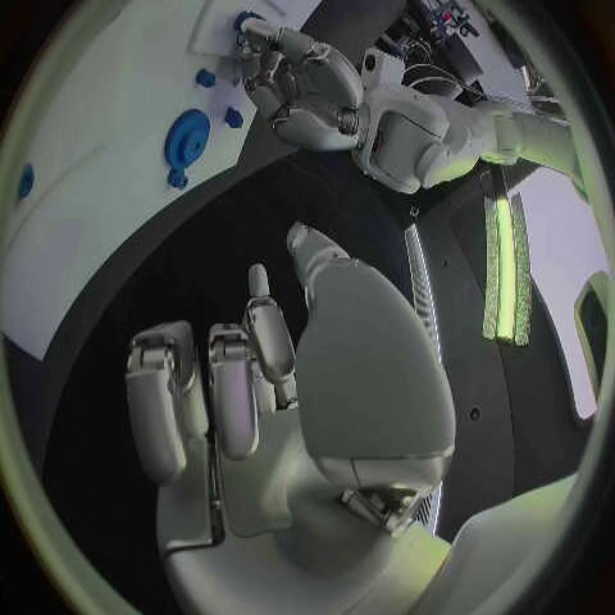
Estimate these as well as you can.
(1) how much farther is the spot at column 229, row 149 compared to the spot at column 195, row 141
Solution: That's about 0.099 m.
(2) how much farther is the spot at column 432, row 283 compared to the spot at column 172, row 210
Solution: That's about 1.375 m.
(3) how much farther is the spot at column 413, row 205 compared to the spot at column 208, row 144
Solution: That's about 1.995 m.
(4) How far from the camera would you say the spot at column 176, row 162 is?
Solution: Depth: 0.134 m.
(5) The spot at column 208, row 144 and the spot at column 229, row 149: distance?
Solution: Looks like 0.066 m.
